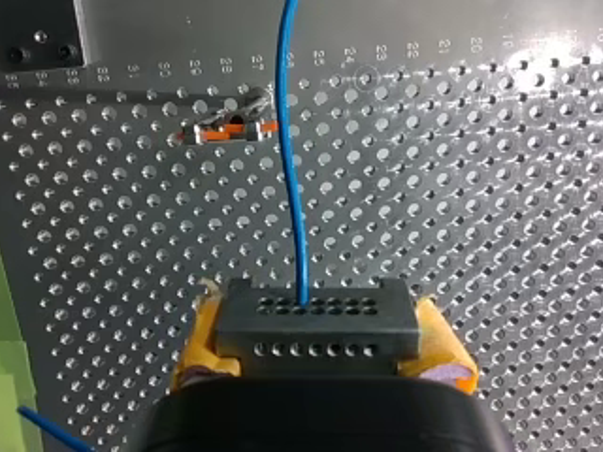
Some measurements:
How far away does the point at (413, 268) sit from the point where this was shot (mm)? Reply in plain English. Approximately 407 mm.
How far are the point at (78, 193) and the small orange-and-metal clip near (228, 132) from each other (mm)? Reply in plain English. They're about 210 mm apart.
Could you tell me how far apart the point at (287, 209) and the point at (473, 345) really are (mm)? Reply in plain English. 175 mm or so.
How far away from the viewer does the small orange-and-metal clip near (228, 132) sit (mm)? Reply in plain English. That's 227 mm.
